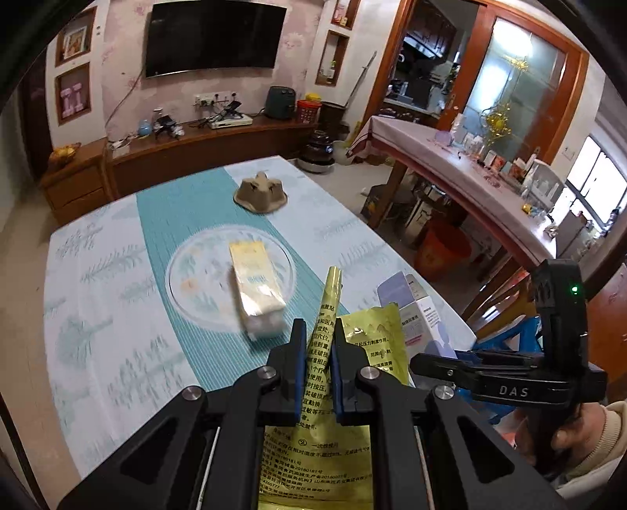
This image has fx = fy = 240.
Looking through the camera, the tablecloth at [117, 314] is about 25.0 cm away.
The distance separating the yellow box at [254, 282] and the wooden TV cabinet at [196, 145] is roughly 153.9 cm.
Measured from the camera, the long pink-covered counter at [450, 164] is 85.6 cm away.
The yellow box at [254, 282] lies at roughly 28.6 cm from the camera.
